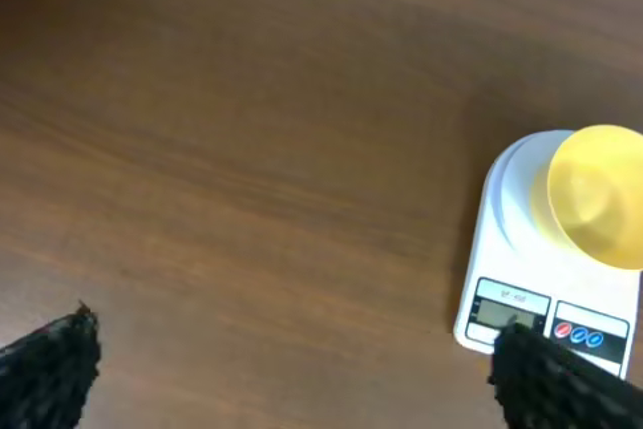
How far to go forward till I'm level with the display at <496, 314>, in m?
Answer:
0.220 m from the fingertips.
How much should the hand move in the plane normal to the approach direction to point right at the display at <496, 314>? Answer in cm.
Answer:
The sideways and vertical offset from the gripper's axis to the display at <496, 314> is 16.9 cm to the right and 19.0 cm down.
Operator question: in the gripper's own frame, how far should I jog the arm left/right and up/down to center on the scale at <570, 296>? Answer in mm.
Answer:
To line the gripper up with the scale at <570, 296> in its own frame, it should move 238 mm to the right and 180 mm down.
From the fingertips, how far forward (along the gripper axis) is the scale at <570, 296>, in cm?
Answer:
Estimated 23.0 cm.
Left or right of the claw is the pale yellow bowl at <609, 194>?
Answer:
Right, no doubt.
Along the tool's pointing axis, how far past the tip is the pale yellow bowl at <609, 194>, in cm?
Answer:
Around 27.5 cm forward.
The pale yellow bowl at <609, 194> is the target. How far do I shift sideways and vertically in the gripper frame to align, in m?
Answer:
The gripper should go 0.276 m to the right and 0.101 m down.
